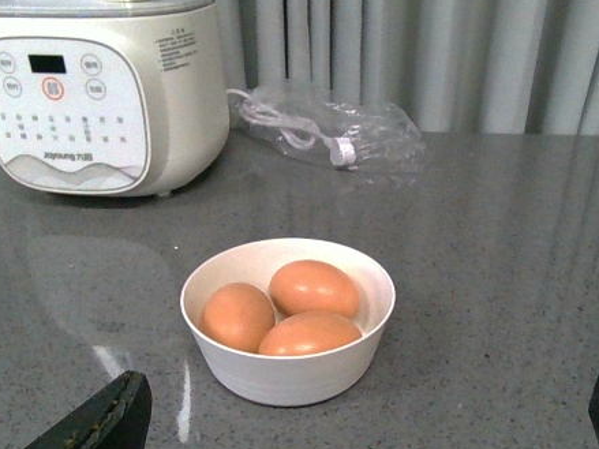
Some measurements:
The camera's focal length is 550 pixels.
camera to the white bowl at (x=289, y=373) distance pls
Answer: 25.9 centimetres.
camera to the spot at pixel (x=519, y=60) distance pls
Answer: 68.5 centimetres.
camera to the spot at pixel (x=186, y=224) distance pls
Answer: 48.5 centimetres.
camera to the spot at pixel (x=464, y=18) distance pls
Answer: 67.1 centimetres.
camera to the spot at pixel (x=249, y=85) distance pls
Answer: 73.7 centimetres.
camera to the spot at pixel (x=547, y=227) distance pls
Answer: 47.2 centimetres.
